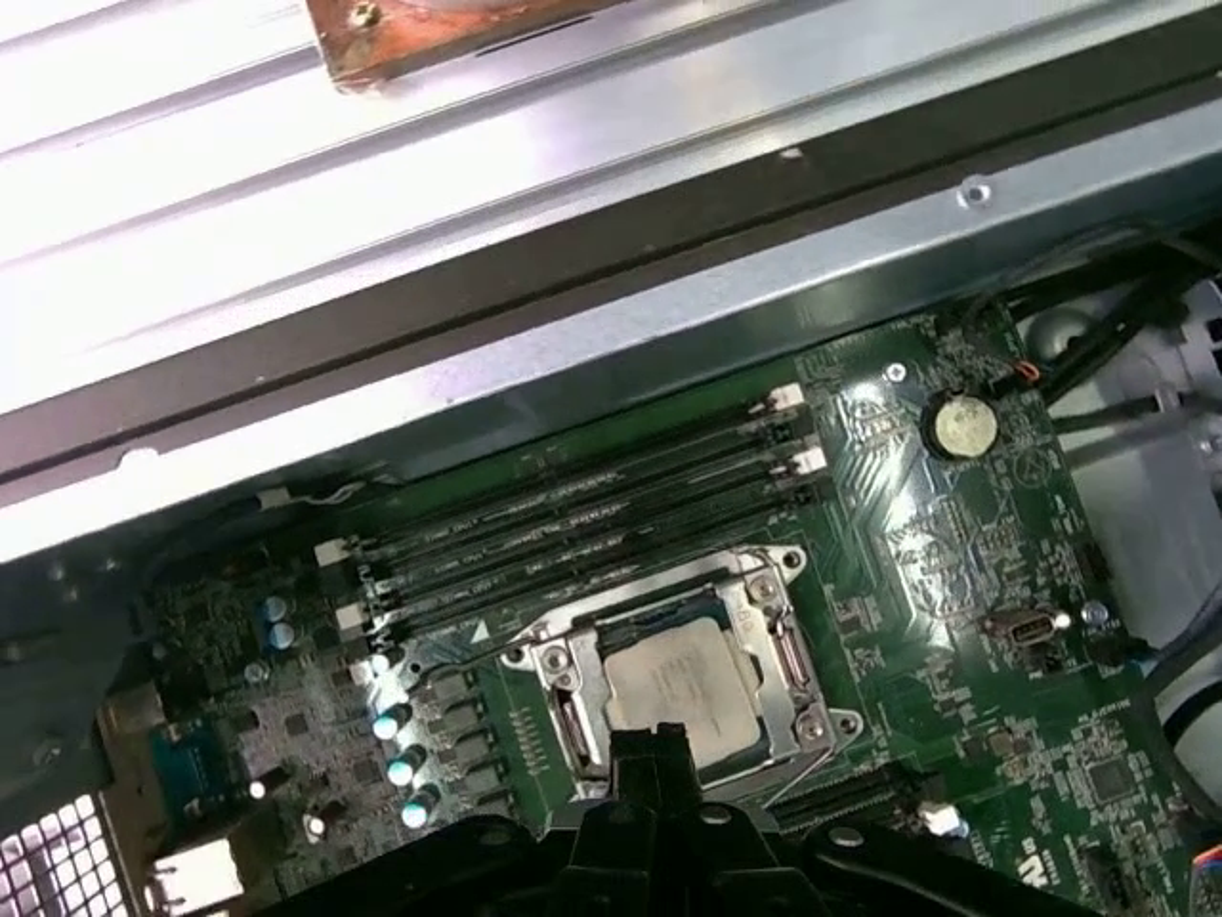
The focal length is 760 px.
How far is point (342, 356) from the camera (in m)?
0.096
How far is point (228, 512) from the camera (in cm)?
19.5
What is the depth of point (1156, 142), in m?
0.097
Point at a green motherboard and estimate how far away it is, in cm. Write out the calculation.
Location: (948, 600)
Edge pixels: (155, 601), (1117, 616)
Size in the image = √((1117 - 155)² + (616 - 601)²) = 962 px
Real size ≈ 31.3 cm
Depth = focal length · real size / size in the image = 760 · 31.3 / 962 = 24.7 cm
